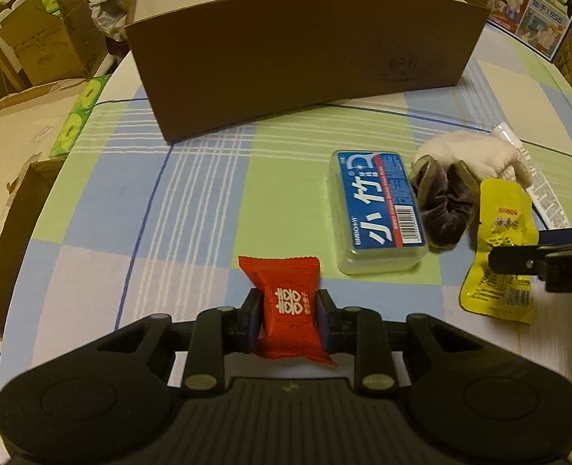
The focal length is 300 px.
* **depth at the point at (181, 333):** 0.097 m.
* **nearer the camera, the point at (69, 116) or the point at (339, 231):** The point at (339, 231).
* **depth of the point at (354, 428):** 0.048 m.
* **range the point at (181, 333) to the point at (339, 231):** 0.124 m.
